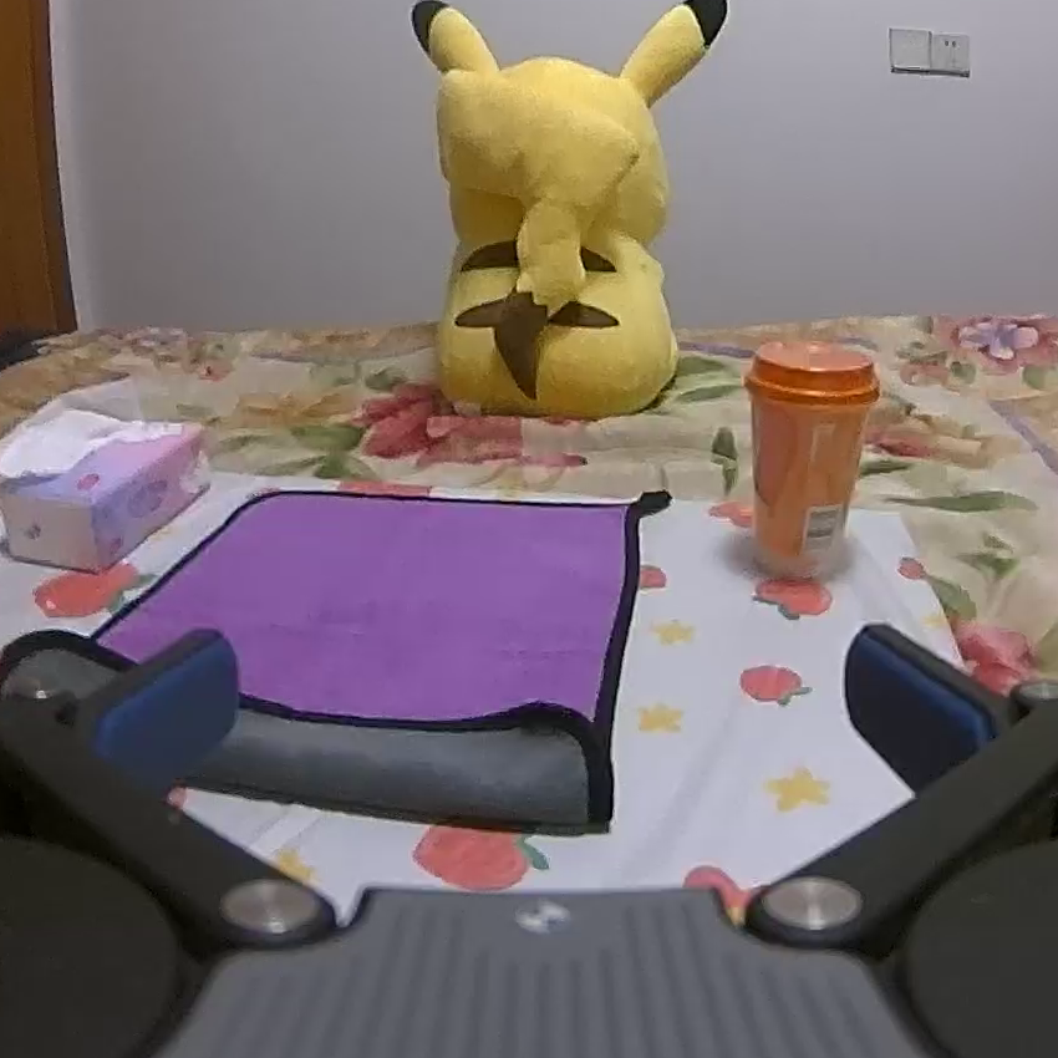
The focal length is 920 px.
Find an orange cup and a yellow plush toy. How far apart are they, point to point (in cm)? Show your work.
Orange cup: at (814, 397), depth ≈ 51.2 cm
Yellow plush toy: at (558, 325), depth ≈ 86.3 cm
Gap across the image ≈ 16.3 cm
Depth gap = 86.3 - 51.2 = 35.1 cm
Straight-line distance = √(gap across the image² + depth gap²) = √(16.3² + 35.1²) = 38.7 cm
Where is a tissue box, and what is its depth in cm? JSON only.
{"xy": [88, 515], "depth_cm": 54.9}
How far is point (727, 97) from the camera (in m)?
1.748
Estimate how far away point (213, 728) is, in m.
0.115
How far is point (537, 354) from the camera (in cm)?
85.9
